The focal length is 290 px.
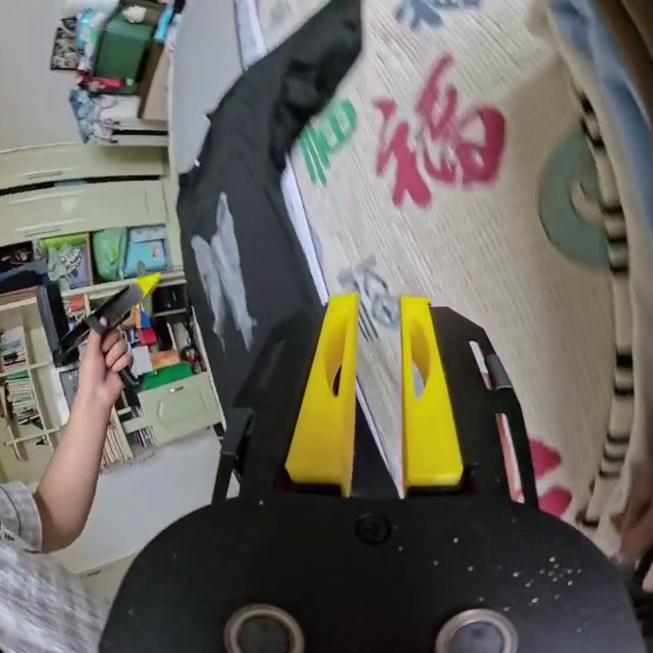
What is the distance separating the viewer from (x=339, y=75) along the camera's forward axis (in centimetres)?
24.6

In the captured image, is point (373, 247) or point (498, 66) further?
point (373, 247)

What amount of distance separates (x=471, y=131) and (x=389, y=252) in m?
0.13

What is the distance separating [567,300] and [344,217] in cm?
23.3

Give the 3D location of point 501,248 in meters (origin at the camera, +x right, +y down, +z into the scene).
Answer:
(0.131, -0.058, 0.190)

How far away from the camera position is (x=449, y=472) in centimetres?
5.8

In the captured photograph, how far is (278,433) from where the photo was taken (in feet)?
0.24

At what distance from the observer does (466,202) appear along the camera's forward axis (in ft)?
0.66

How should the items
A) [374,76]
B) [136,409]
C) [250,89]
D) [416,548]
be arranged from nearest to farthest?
[416,548] < [374,76] < [250,89] < [136,409]

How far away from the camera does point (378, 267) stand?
0.29 meters

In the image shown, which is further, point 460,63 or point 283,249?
point 283,249

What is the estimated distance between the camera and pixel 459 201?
205 millimetres

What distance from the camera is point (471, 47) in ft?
0.49

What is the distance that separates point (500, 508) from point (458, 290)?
211 millimetres

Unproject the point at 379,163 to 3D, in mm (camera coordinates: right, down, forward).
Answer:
(46, -156, 252)

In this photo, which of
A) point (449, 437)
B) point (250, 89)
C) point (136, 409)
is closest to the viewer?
point (449, 437)

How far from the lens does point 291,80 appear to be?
0.861 ft

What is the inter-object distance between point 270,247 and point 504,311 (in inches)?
12.44

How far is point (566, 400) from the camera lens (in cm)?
17.9

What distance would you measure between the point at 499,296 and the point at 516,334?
0.112 ft

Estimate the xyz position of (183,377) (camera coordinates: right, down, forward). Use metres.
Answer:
(-1.289, 0.455, 2.503)

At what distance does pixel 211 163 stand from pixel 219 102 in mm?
124

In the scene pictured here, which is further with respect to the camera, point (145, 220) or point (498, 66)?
point (145, 220)
